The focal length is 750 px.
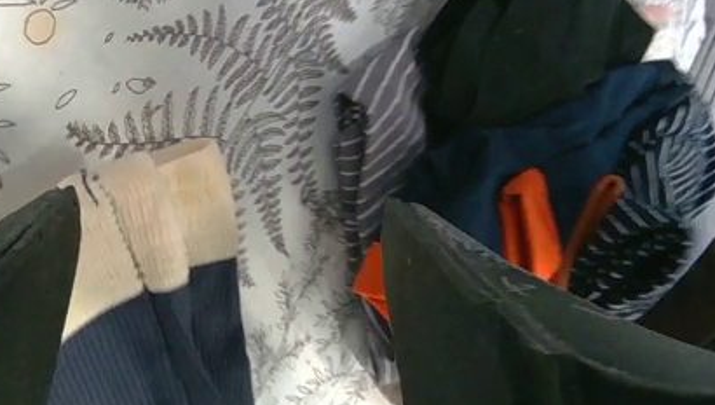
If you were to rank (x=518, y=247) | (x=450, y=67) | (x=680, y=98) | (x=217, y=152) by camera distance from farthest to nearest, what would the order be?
1. (x=680, y=98)
2. (x=518, y=247)
3. (x=450, y=67)
4. (x=217, y=152)

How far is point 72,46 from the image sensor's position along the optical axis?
17.2cm

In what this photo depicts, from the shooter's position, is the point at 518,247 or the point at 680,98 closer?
the point at 518,247

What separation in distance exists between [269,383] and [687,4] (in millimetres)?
469

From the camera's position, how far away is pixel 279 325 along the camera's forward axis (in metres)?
0.267

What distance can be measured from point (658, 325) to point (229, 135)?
12.9 centimetres

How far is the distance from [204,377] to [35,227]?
0.105 metres

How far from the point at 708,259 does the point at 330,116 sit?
12.3 cm

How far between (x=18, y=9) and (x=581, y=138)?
22.8cm

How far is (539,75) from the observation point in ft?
0.982

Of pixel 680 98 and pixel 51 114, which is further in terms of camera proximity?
pixel 680 98

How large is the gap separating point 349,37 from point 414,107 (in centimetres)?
3.6

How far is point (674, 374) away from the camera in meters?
0.071

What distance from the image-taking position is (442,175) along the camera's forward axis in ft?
0.885

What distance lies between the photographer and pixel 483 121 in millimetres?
284

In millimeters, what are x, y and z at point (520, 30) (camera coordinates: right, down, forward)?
(61, -65, 290)

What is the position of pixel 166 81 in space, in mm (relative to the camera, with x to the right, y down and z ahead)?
(-53, -33, 200)

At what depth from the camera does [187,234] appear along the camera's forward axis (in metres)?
0.200

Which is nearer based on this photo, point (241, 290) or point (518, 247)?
point (241, 290)

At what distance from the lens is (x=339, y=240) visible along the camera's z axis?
11.23 inches

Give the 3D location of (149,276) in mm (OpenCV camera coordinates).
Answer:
(-54, 19, 192)

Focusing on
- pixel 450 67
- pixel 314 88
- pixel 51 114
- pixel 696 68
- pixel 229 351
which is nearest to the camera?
pixel 51 114

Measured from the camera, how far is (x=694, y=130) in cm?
40.4
